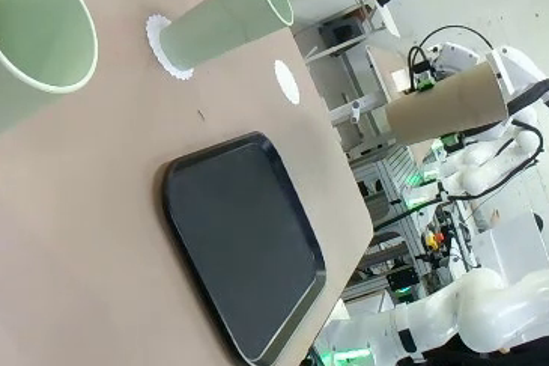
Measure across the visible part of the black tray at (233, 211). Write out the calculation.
Actual span ≈ 25.8 cm
Edges: (206, 150), (289, 335)
Span in pixels = √((289 - 206)² + (335 - 150)²) = 203 px
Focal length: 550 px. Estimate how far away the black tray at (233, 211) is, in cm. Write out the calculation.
Distance = focal length × actual span / span in pixels = 550 × 25.8 / 203 = 69.9 cm
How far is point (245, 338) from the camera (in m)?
0.61
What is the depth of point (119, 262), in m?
0.46
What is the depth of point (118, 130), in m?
0.51
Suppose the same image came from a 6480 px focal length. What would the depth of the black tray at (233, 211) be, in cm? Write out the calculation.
Distance = focal length × actual span / span in pixels = 6480 × 25.8 / 203 = 823.6 cm
